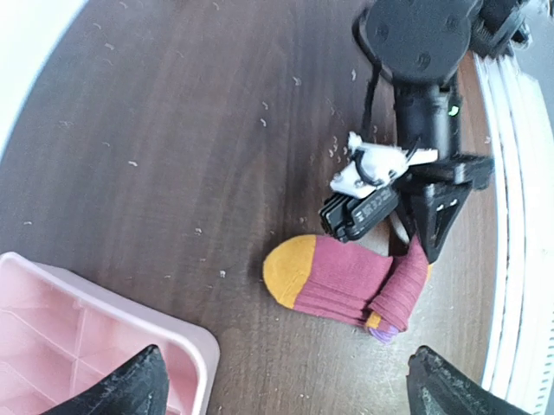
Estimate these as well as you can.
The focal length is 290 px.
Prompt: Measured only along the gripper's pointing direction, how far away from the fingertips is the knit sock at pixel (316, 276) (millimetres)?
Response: About 143 millimetres along the axis.

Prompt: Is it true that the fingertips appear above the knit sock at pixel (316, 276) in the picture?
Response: No.

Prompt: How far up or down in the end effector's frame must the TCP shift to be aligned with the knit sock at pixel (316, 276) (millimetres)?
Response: It's 64 millimetres down in the gripper's frame.

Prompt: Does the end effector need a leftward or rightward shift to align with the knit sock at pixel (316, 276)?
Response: From what I can see, right.

